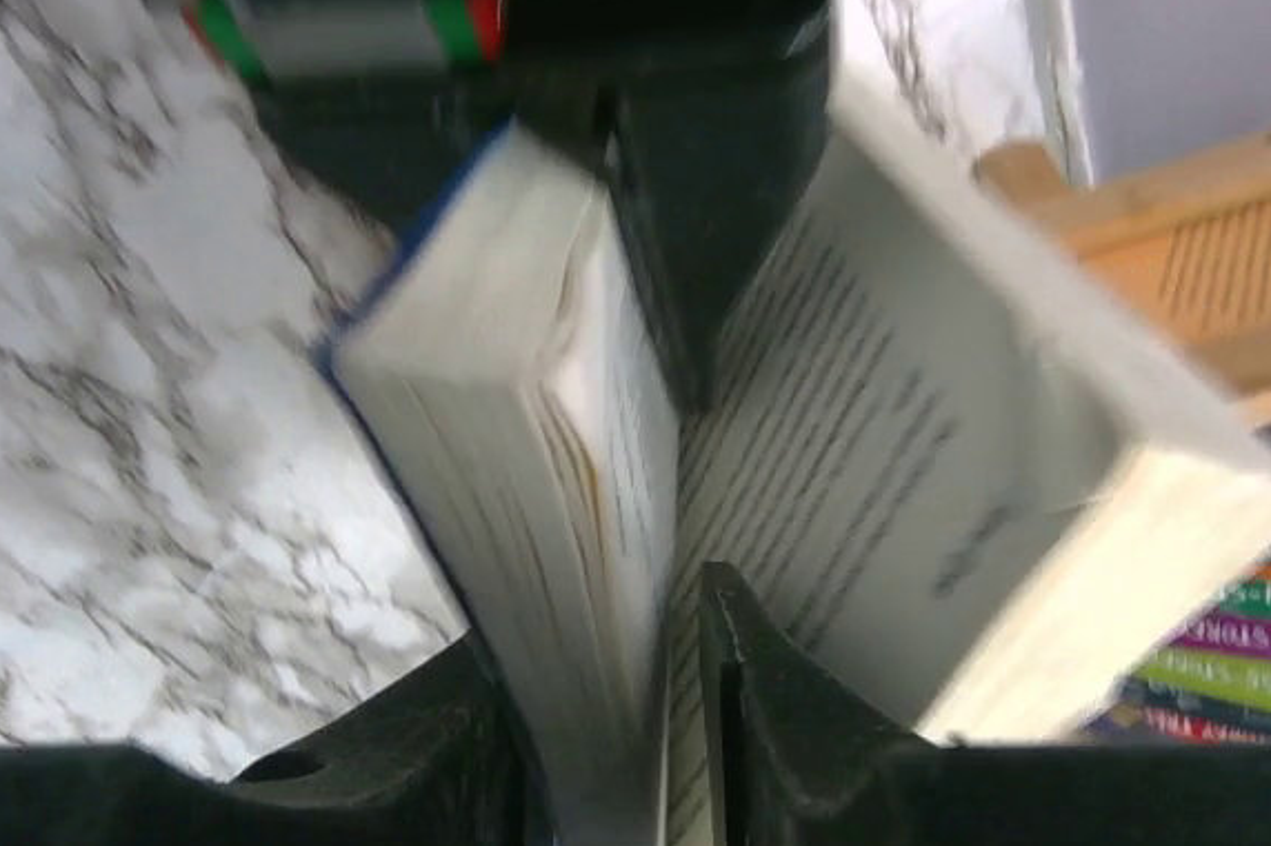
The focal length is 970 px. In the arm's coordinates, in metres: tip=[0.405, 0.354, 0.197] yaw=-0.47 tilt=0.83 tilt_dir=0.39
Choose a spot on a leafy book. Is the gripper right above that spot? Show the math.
Leafy book: at (978, 482)
Spot straight below the gripper: (299, 386)
Error right in the picture: about 0.010 m
Error up in the picture: about 0.026 m, ignoring height (the point only appears below the landing spot because of the viewpoint)
Picture right, in the arm's axes = (cos(yaw), sin(yaw)) = (cos(-0.47), sin(-0.47)) = (0.892, -0.453)
Picture up, in the arm's axes = (-sin(yaw), cos(yaw)) = (0.453, 0.892)
Move = error right * picture right + error up * picture up = 0.010 * (0.892, -0.453) + 0.026 * (0.453, 0.892) = (0.021, 0.019) m
Goal = tip + move = (0.405, 0.354) + (0.021, 0.019) = (0.426, 0.373) m
Distance to move = sqrt(0.021^2 + 0.019^2) = 0.028 m
Lined up (within 0.02 m)? 0.028 >= 0.02, so no
